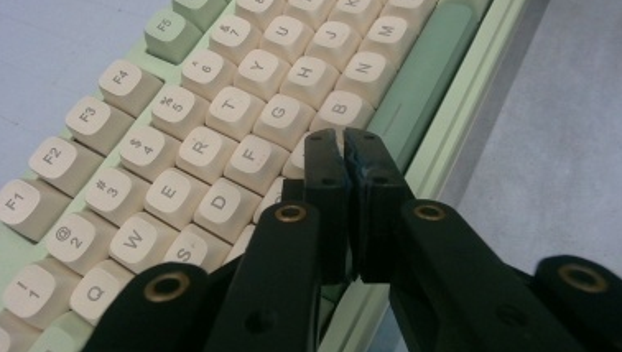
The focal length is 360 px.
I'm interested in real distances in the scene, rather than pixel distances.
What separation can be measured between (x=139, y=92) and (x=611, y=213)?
17.6cm

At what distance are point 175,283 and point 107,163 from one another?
92 millimetres

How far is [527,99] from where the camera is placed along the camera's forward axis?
0.140 m

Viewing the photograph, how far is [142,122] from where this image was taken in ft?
0.458

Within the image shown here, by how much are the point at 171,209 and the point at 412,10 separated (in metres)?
0.113

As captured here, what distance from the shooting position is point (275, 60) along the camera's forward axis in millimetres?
136

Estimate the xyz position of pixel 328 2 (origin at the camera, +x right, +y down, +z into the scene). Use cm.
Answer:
(0.7, -7.1, 14.7)

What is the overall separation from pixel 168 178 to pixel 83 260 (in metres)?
0.037

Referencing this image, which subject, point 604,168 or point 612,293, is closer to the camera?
point 612,293

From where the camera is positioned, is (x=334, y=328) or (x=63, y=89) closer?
(x=334, y=328)

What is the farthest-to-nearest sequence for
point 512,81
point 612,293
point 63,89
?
point 63,89 → point 512,81 → point 612,293

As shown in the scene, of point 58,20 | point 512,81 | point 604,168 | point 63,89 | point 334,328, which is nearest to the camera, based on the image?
point 334,328

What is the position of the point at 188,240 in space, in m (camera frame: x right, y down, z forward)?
(-0.038, 0.020, 0.112)

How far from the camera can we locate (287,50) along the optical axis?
0.139 meters

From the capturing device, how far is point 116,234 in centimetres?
12.2

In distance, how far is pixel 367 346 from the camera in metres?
0.108

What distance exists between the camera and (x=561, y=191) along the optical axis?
122 mm

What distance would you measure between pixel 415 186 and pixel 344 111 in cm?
3.5

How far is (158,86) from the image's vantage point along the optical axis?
14.6 centimetres

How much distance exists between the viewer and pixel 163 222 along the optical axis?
12.2 cm

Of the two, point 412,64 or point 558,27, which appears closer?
point 412,64

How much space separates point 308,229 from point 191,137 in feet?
0.244

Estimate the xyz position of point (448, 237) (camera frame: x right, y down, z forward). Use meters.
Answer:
(0.027, 0.012, 0.067)
